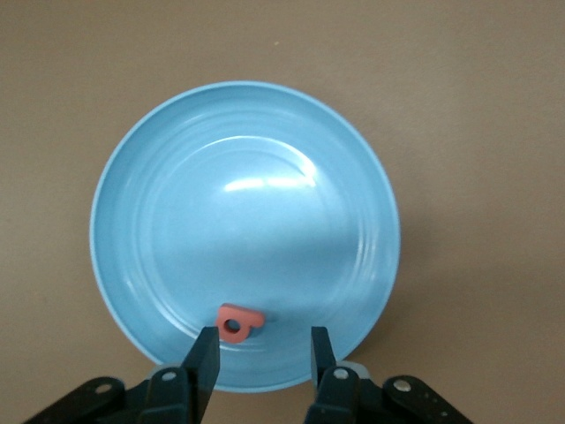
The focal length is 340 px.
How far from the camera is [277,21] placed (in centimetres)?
22.8

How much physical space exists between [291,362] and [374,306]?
67 mm

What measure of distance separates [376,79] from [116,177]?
18.1 cm

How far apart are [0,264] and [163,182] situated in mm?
143

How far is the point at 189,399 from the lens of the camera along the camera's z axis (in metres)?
0.109

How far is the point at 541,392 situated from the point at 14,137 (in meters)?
0.410

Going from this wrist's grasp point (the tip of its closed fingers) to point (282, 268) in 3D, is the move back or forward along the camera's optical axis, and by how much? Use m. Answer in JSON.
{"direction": "forward", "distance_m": 0.069}

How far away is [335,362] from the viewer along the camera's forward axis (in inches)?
4.98

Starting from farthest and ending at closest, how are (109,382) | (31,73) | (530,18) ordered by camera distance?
1. (31,73)
2. (530,18)
3. (109,382)

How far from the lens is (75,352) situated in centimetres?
25.1

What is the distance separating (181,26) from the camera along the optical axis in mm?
233

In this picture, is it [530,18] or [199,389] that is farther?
[530,18]

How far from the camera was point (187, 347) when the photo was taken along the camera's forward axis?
9.11 inches

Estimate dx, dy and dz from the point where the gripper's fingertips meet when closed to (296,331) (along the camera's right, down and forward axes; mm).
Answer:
(18, 17, 68)

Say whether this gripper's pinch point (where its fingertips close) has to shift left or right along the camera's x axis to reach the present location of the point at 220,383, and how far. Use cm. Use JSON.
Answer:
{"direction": "left", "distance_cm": 3.2}

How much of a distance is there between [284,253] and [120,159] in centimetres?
12.2

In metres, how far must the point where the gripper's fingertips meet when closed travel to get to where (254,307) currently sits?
0.072

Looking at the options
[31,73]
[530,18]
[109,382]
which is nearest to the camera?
[109,382]

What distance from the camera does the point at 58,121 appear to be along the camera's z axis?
0.796ft

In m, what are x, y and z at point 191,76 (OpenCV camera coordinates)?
(-0.065, -0.096, 0.235)

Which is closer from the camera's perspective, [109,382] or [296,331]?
[109,382]

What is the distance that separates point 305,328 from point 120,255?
0.133 m

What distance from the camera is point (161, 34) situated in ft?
0.768

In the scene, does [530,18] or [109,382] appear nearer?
[109,382]

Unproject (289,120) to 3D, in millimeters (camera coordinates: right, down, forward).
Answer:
(3, -62, 221)

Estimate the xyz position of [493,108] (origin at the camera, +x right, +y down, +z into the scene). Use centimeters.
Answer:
(13.7, -7.1, 22.3)

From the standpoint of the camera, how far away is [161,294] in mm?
235
